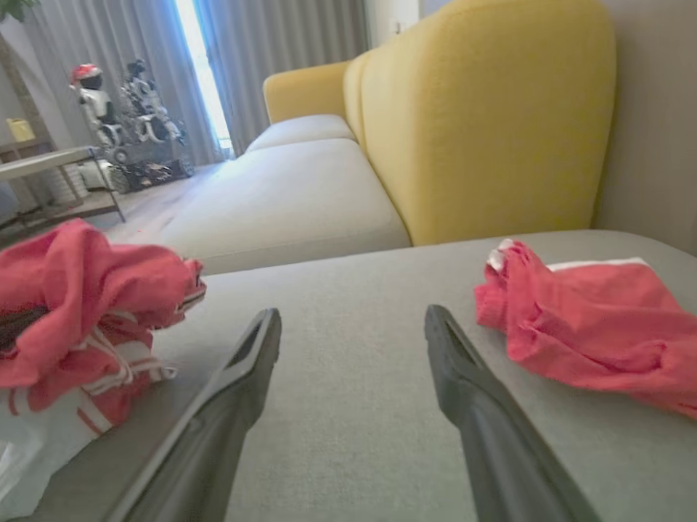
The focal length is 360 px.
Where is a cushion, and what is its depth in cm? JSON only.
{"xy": [293, 207], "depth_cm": 75.9}
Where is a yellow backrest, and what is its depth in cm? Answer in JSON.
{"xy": [481, 104], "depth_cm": 52.1}
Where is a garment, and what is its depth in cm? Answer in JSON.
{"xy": [54, 390], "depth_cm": 20.3}
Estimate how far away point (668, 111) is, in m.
0.462
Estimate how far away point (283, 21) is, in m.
3.149
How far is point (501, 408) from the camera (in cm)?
7.4
